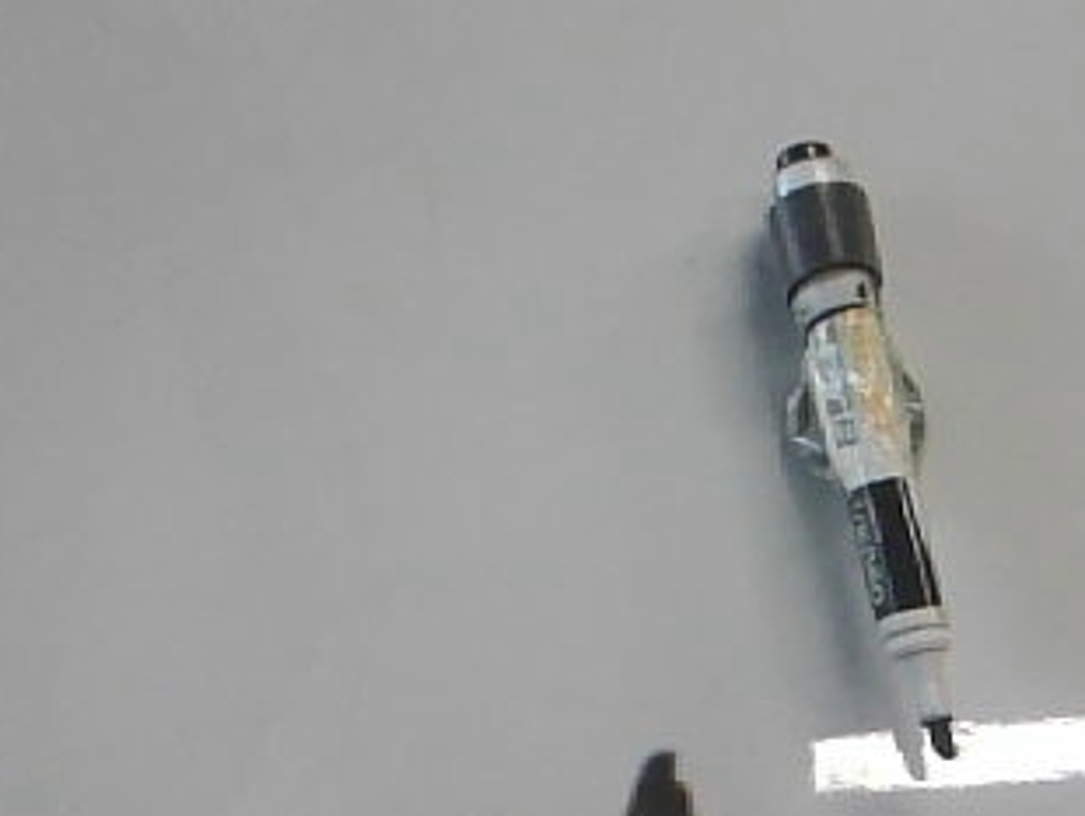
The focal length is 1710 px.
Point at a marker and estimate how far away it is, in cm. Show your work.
Location: (855, 408)
Endpoints: (820, 143), (884, 643)
Size in the image = √((884 - 820)² + (643 - 143)²) = 504 px
Physical size ≈ 11.0 cm
Depth = focal length · physical size / size in the image = 1710 · 11.0 / 504 = 37.3 cm
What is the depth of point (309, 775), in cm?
37.8
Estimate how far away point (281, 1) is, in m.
0.421
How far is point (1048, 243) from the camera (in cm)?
39.3
